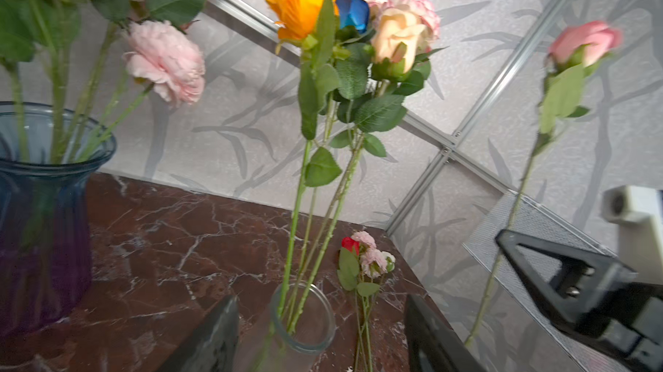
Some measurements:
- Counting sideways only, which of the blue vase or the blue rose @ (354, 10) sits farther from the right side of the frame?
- The blue vase.
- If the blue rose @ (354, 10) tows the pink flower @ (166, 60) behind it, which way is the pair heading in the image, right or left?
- Right.
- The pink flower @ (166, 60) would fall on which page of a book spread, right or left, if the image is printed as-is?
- Left.
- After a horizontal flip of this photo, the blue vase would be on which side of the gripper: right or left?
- Right.
